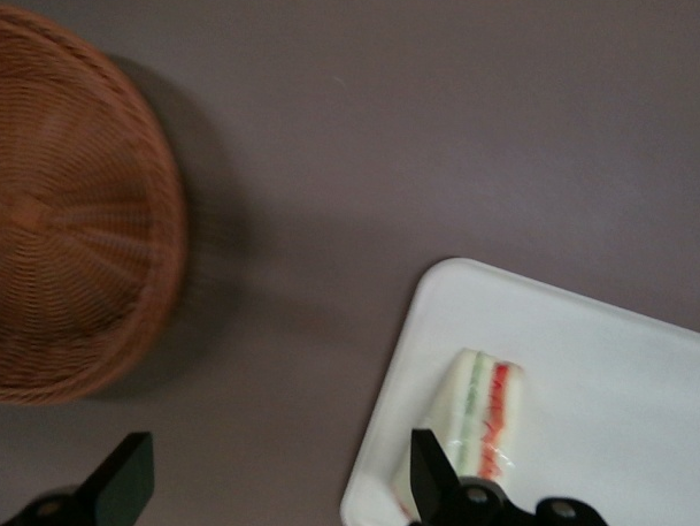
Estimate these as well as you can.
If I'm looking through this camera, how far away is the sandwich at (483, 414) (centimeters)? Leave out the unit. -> 34.8
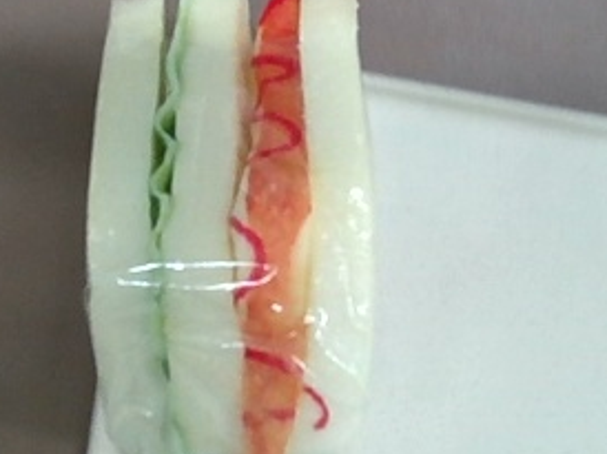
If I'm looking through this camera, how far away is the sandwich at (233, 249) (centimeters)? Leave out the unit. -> 12.6
